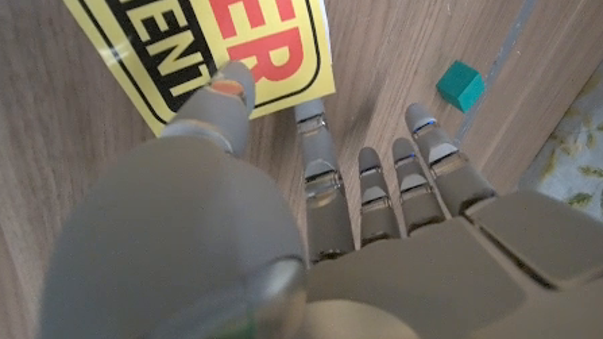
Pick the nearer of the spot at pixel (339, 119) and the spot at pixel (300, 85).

spot at pixel (300, 85)

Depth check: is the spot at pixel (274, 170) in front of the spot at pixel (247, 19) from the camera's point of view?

No

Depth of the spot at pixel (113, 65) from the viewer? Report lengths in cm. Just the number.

14.4

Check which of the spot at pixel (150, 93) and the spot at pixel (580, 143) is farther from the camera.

spot at pixel (580, 143)

